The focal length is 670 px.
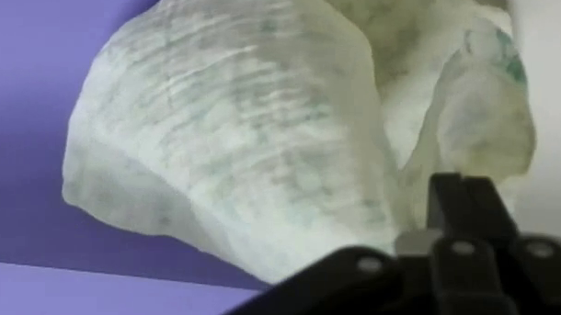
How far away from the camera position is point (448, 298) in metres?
0.102

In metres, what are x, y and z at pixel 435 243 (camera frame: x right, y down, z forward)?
(0.030, 0.017, 0.128)

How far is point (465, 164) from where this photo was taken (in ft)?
0.577

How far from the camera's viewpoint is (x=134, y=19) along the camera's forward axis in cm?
31.0

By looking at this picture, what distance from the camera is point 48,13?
34.0cm

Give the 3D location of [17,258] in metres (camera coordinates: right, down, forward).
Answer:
(-0.148, 0.057, 0.401)

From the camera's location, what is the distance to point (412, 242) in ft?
0.464

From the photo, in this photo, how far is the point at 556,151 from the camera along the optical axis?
0.371 metres

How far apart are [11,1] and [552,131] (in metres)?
0.289

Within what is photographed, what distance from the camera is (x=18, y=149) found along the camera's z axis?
0.372 meters

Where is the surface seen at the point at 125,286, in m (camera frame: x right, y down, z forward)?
(-0.090, 0.076, 0.408)

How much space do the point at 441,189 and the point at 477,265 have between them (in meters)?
0.038

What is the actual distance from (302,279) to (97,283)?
316 millimetres

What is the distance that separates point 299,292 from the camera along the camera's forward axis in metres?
0.112

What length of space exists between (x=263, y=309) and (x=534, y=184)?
311 millimetres

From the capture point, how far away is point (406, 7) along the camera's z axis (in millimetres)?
312
